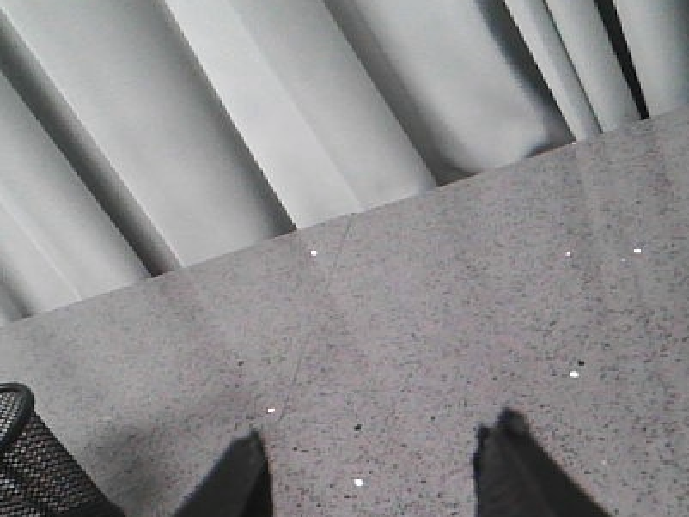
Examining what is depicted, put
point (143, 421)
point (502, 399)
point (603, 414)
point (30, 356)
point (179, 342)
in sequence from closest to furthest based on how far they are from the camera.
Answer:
point (603, 414) → point (502, 399) → point (143, 421) → point (179, 342) → point (30, 356)

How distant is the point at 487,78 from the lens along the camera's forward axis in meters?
0.639

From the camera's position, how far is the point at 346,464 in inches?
16.89

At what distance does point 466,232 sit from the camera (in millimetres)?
570

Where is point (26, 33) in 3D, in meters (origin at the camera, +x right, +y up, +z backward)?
(-0.240, 0.170, -0.653)

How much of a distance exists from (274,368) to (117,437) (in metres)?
0.116

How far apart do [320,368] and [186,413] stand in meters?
0.098

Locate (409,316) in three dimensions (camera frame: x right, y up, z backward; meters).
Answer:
(0.040, -0.036, -0.516)

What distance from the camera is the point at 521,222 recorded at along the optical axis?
21.63 inches

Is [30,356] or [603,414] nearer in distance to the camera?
[603,414]

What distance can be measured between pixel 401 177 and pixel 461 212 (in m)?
0.085

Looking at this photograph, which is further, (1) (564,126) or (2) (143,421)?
(1) (564,126)

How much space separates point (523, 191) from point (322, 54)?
0.593 ft

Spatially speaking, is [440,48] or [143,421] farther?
[440,48]

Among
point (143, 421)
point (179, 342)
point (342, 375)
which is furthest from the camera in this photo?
point (179, 342)

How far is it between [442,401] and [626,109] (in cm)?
29.3

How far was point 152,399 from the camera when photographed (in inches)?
22.94

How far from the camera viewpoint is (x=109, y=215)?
0.769m

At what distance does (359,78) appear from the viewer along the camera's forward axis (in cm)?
64.3

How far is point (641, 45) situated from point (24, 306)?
0.612m

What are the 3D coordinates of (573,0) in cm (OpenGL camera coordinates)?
(15.6, 17.6, -57.1)

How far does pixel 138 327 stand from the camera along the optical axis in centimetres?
68.8

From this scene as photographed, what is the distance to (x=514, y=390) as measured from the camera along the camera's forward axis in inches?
16.37
